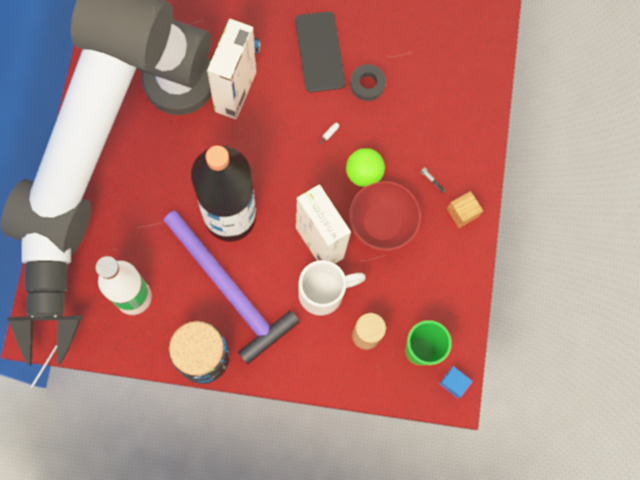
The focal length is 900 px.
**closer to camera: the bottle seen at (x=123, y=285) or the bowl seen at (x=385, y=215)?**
The bottle

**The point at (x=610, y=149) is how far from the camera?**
2.28 metres

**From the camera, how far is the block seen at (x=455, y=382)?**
1.46 metres

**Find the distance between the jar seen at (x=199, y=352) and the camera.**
1.35 metres

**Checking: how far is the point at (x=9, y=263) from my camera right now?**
1.71 metres

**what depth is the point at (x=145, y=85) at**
1.56 metres

